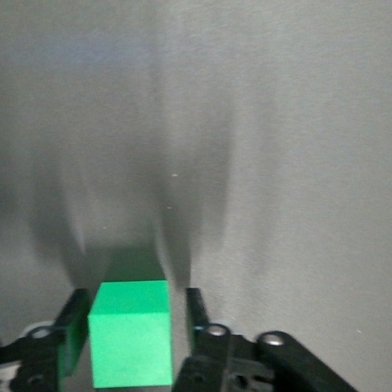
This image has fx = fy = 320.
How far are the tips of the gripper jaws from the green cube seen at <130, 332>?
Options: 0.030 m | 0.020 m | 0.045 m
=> 0.030 m
